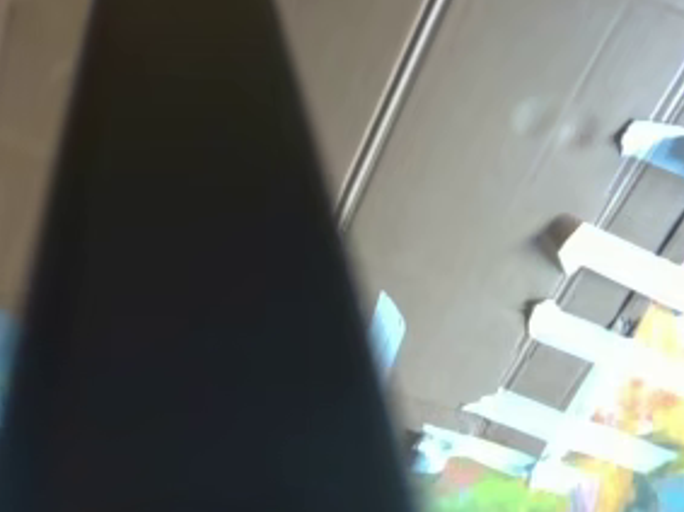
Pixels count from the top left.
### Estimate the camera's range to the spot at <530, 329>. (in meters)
about 1.097 m

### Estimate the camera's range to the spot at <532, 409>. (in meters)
about 1.154 m

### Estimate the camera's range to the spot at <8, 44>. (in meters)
about 0.818 m

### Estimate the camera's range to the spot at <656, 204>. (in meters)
about 1.048 m

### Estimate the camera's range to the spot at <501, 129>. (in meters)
about 0.970 m

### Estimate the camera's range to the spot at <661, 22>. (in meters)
about 0.955 m

